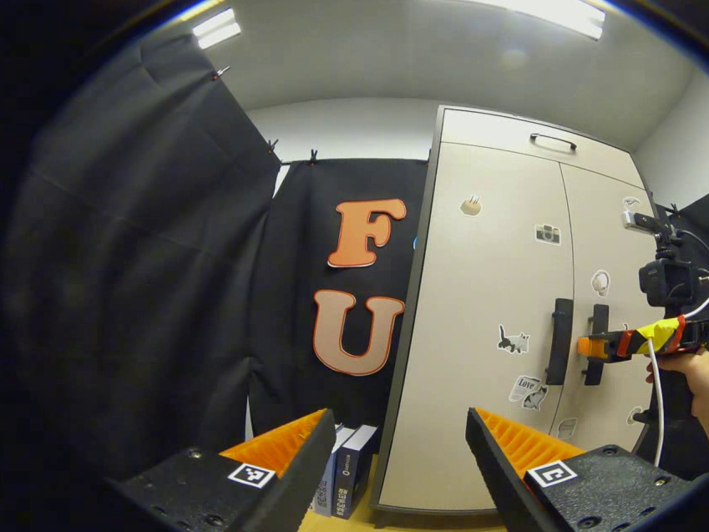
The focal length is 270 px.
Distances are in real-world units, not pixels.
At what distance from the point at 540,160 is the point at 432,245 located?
0.327 m

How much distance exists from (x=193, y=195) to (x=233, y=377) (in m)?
0.711

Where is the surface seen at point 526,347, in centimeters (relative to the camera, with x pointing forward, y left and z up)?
(31.4, -24.7, -13.4)

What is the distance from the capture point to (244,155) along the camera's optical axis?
3.022 ft

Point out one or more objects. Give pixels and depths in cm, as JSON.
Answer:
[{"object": "dark handle", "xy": [553, 140], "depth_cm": 41.9}, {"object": "pale double-door shoe cabinet", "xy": [484, 252], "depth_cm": 37.8}]

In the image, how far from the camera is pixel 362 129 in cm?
167.3

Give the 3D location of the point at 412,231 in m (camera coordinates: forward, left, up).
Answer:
(0.929, -0.202, 0.140)

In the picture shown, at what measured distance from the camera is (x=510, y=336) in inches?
12.85

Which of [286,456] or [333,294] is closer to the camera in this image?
[286,456]

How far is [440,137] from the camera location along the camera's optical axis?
1.594 ft

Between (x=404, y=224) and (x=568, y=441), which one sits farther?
(x=404, y=224)

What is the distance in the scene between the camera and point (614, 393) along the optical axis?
23.1 cm

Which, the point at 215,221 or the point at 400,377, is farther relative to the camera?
the point at 215,221

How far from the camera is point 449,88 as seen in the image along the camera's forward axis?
1.505m

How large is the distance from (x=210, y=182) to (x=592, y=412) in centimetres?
117.7

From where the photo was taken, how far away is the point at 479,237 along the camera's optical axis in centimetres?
38.8

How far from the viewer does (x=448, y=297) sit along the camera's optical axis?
370mm

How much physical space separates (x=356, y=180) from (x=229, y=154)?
21.39 inches
